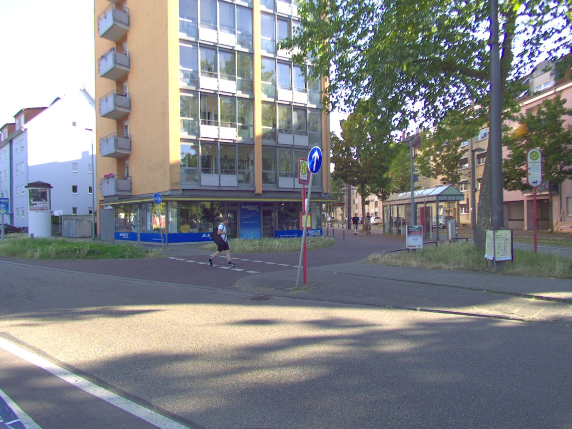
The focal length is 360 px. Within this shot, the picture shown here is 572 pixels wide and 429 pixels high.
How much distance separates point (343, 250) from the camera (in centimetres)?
1802

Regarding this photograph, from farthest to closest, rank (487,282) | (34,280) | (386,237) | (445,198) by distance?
(386,237) → (445,198) → (34,280) → (487,282)

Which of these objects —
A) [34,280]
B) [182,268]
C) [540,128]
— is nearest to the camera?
[34,280]

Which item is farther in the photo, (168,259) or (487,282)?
(168,259)

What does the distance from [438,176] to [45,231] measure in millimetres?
47445

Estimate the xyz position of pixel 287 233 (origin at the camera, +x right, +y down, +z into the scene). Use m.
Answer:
(0.08, 1.29, 24.10)

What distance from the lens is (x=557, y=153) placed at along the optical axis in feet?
87.1

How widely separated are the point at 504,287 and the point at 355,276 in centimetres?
353

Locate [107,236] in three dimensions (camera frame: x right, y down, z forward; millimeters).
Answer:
(-13603, 1647, 26419)

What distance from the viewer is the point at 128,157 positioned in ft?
78.2

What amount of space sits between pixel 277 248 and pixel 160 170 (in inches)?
351

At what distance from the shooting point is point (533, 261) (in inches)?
450

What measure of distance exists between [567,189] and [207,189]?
30.0m

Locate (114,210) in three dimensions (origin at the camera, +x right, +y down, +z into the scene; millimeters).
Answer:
(-12322, -279, 25026)

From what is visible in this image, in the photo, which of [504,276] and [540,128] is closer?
[504,276]

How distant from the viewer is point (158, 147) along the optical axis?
21211 millimetres

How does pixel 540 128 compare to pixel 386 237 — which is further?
pixel 540 128

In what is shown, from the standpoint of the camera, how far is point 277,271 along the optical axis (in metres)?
11.4

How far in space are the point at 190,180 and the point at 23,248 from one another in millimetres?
9002

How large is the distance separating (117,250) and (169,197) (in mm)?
4556

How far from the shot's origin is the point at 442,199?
68.4 ft

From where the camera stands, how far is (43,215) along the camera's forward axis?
2382 centimetres

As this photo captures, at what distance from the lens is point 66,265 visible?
1311cm
